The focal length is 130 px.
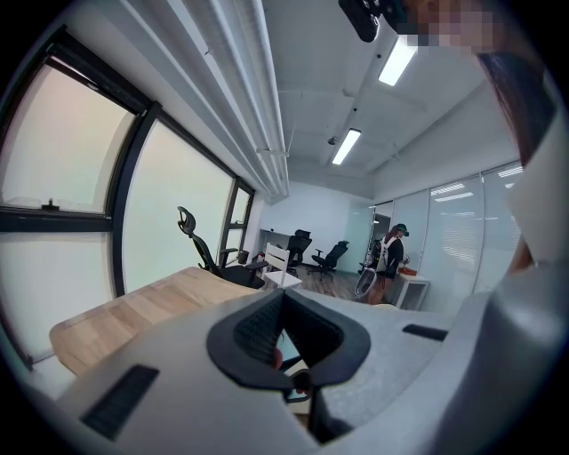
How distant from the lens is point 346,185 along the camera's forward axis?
156.22 inches

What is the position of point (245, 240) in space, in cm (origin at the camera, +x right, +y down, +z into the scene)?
(-93.3, 35.7, 315.4)

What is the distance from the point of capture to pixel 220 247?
86.52 inches

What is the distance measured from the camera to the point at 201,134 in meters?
0.982

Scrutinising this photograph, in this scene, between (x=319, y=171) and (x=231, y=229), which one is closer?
(x=231, y=229)

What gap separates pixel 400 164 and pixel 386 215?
140.5 cm

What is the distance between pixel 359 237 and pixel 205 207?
411.8cm

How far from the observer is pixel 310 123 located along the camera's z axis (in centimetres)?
236.4

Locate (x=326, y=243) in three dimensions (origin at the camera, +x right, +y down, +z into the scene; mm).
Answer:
(1282, 528, 3923)

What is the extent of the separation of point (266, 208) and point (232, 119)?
277.8 centimetres

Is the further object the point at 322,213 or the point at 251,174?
the point at 322,213

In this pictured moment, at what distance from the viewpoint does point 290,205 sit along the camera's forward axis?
13.186 feet

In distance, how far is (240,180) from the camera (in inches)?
89.32

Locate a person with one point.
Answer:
[389,259]

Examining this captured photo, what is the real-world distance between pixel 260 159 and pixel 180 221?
4.833ft

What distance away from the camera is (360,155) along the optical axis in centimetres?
315.8

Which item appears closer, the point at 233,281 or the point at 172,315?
the point at 172,315

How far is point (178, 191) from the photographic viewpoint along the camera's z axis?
1.107 m
